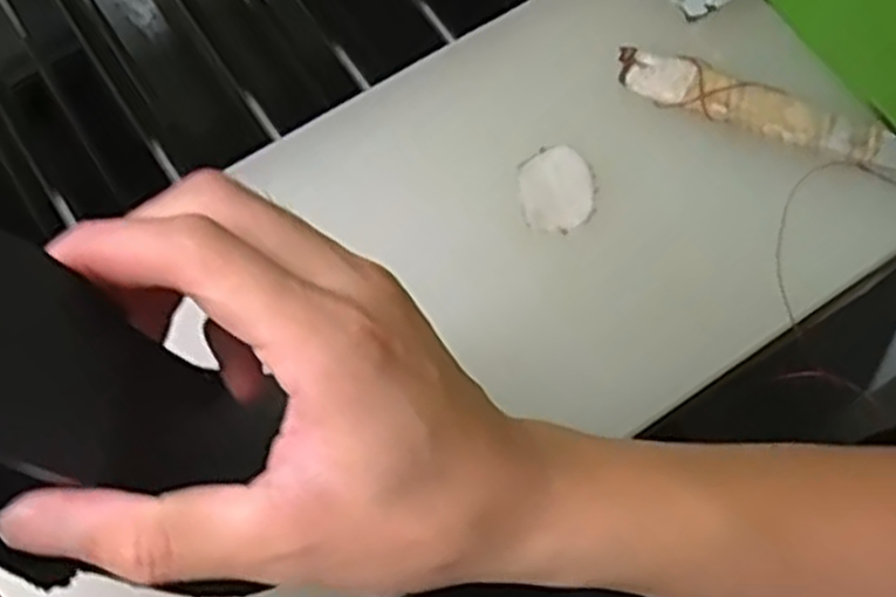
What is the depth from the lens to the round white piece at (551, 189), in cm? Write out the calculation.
Opposite edges: (556, 145), (556, 233)
Actual span across the view ≈ 4.7 cm
Apparent span = 233 - 145 = 88 px
Focal length ≈ 920 px
Distance = focal length * actual span / apparent span = 920 * 4.7 / 88 = 49.1 cm
